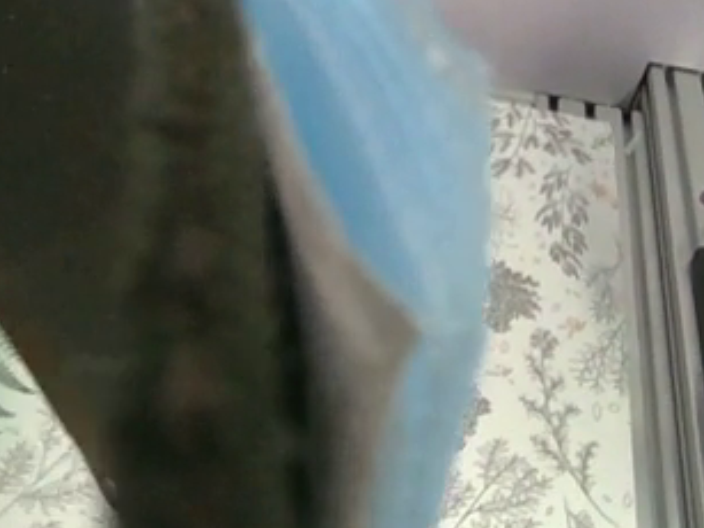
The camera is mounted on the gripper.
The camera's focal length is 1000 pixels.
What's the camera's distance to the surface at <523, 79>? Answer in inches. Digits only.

33.5

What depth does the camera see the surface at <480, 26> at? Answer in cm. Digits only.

81.7

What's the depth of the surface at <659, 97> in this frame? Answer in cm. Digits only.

80.9

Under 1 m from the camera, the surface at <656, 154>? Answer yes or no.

yes

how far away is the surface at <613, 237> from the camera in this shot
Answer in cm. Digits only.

69.8

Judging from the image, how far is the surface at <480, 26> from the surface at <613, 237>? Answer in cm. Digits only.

22.5

